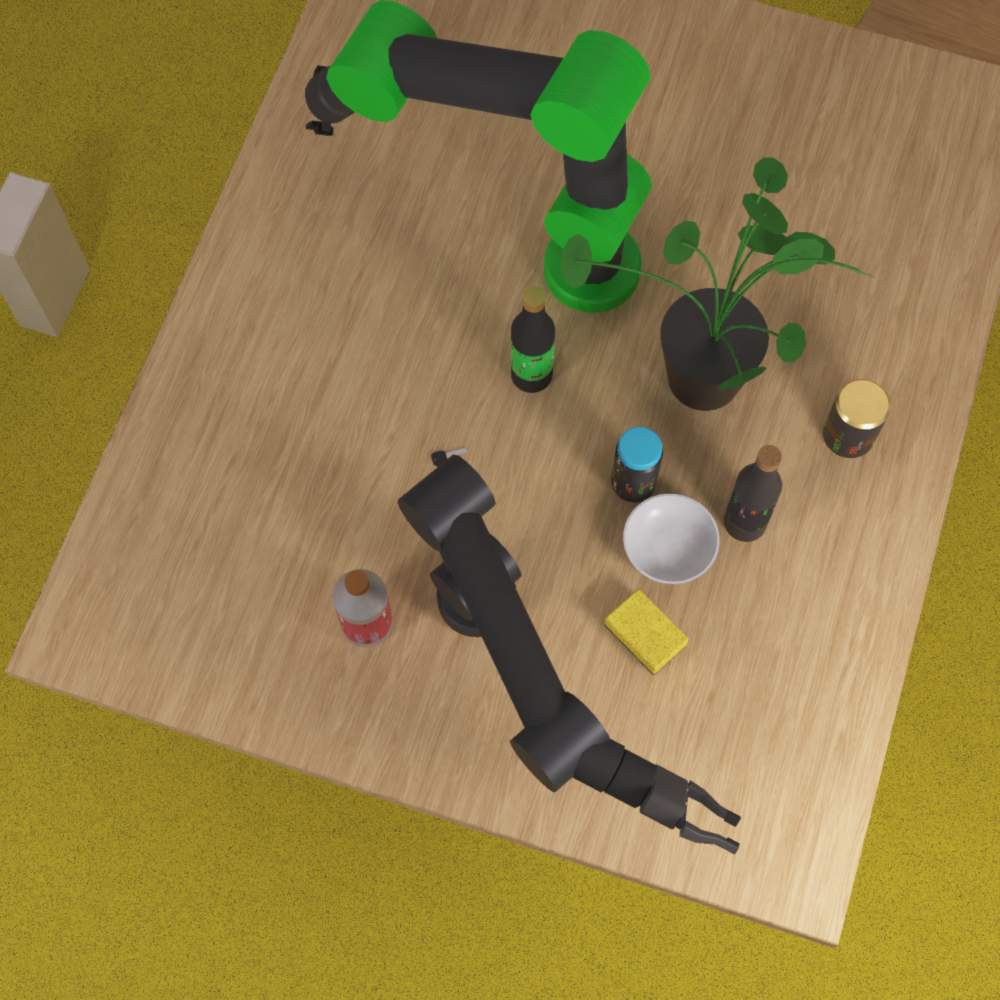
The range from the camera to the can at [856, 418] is 2.25 metres.
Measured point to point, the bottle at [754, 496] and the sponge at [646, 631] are 0.23 metres apart.
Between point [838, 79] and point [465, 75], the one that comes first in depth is point [465, 75].
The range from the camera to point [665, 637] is 2.22 metres.
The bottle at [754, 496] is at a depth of 2.17 metres.
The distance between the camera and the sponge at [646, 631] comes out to 2.23 metres.
